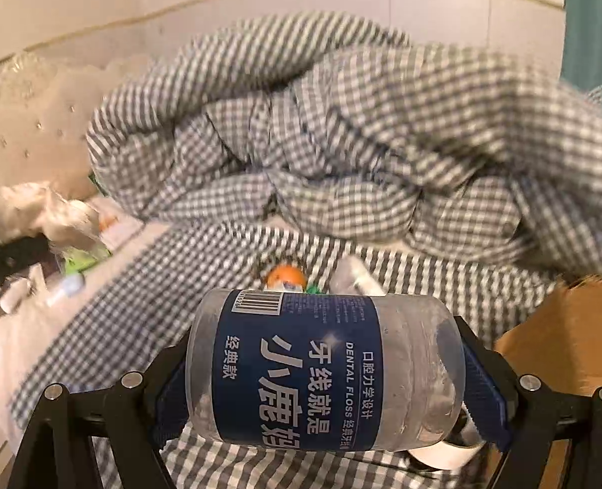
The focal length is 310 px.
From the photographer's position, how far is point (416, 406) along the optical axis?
82mm

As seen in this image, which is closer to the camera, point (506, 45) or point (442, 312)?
point (442, 312)

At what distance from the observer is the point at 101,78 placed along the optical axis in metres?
1.107

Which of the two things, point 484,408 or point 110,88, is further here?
point 110,88

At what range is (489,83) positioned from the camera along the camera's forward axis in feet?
0.921

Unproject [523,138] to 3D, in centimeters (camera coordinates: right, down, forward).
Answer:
(26.3, -12.7, 28.3)

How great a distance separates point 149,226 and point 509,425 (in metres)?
0.700

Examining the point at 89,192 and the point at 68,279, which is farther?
the point at 89,192

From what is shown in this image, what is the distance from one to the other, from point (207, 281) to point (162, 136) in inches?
11.69

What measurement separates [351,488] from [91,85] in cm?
163.8

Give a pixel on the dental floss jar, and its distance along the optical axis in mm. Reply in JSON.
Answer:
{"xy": [322, 368], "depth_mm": 83}

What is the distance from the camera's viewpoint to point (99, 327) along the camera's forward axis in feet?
1.307

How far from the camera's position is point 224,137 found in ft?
1.796

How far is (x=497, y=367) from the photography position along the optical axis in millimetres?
75

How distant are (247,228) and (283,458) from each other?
1.352 ft

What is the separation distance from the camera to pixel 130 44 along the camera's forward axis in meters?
1.263

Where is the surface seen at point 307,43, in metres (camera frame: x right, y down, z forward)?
(0.002, -0.348, 0.458)

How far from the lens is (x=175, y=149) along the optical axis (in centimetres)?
55.5
